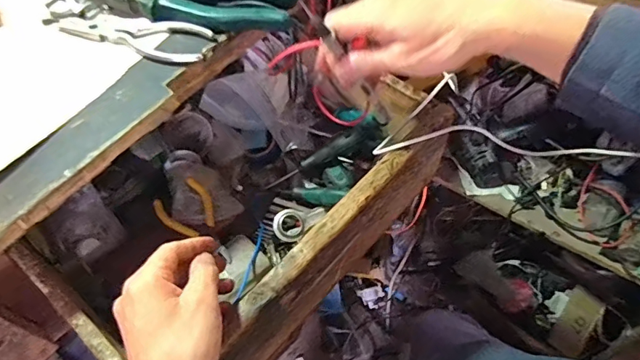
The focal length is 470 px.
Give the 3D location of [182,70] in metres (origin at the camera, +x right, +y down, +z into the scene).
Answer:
(-0.123, -0.095, 0.424)

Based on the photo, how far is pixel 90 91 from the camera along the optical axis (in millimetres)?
413

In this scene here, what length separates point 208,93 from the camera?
0.456 meters

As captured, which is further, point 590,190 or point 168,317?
point 590,190

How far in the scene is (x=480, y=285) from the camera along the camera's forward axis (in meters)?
0.858

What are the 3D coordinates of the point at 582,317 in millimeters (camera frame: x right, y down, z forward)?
(470, 251, 855)

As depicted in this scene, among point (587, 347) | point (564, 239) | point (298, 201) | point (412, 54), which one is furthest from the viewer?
point (587, 347)

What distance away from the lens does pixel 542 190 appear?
2.556 ft

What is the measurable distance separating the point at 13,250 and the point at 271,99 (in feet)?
0.971

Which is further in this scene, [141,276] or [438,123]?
[438,123]

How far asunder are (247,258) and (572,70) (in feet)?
1.064

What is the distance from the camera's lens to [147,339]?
0.999 ft

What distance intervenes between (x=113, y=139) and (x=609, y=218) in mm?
679

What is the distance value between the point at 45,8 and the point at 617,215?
2.528ft

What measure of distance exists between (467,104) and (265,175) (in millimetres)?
437

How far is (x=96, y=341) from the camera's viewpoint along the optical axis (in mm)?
368

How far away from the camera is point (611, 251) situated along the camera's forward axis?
0.705m

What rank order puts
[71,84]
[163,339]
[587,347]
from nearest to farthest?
1. [163,339]
2. [71,84]
3. [587,347]

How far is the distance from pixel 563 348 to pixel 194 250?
748 millimetres

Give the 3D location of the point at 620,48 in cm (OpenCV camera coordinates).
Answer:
(20.3, -8.7, 34.0)

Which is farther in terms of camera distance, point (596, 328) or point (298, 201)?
point (596, 328)

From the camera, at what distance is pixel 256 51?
1.999ft

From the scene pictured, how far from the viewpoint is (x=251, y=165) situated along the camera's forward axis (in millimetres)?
592
